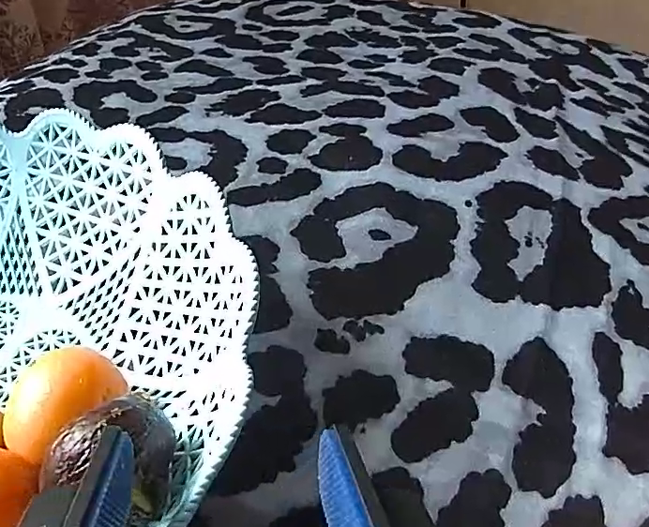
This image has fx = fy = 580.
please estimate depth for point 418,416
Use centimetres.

19.0

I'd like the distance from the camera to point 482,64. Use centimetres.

37.6

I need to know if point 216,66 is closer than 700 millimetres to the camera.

Yep

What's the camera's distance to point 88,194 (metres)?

0.220

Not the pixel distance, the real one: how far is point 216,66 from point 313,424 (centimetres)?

26.7

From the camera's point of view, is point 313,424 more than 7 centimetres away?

Yep

